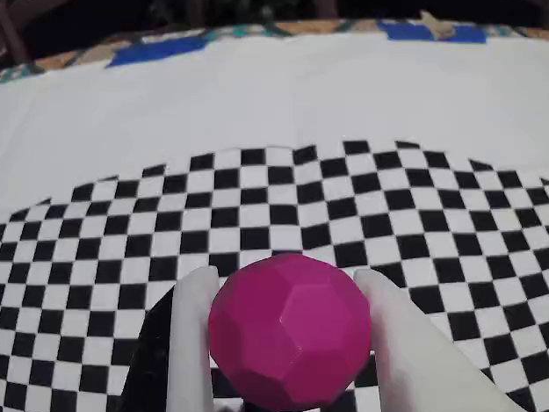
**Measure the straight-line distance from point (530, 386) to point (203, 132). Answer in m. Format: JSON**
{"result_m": 0.321}

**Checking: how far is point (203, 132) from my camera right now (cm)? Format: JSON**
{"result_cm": 40.4}

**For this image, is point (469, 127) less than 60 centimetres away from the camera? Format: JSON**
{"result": true}

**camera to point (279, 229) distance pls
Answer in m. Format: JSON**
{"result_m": 0.322}

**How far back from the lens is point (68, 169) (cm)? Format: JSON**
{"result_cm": 38.8}

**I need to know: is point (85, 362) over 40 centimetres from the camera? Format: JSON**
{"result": false}

